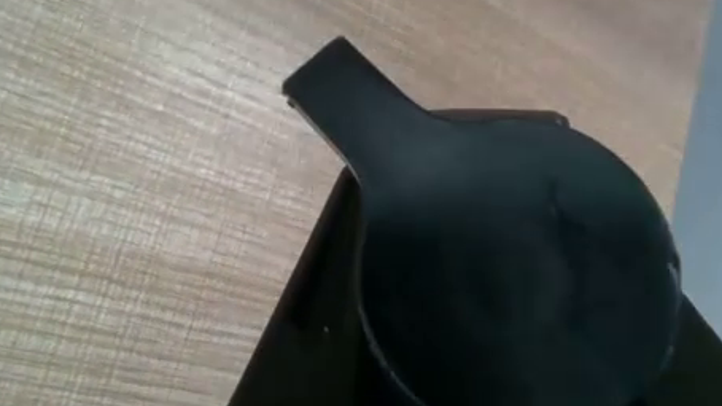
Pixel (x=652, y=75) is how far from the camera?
I'd estimate 25.1 cm.

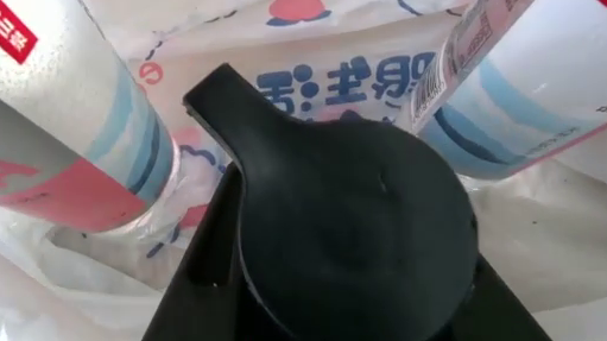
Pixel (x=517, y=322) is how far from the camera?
I'd estimate 7.6 cm.

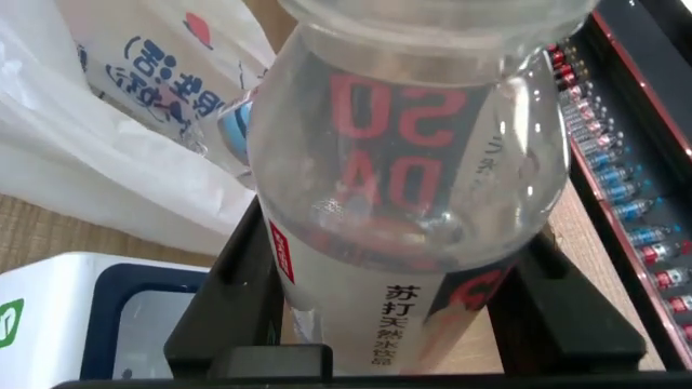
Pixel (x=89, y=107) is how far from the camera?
I'd estimate 14.4 cm.

